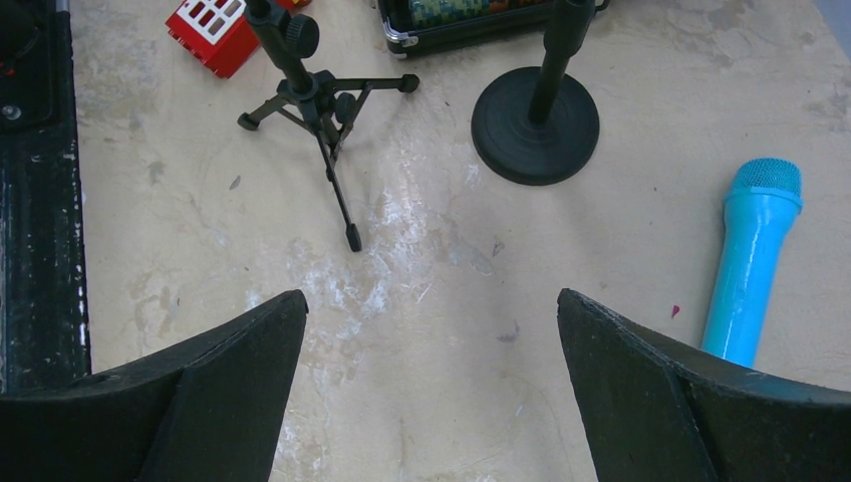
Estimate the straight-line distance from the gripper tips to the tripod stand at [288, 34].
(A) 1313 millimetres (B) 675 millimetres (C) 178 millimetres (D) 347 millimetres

C

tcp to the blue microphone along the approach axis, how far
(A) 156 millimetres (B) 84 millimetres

A

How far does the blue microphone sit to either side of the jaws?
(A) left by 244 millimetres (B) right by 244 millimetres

B

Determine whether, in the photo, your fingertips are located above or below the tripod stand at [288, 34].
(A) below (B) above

A

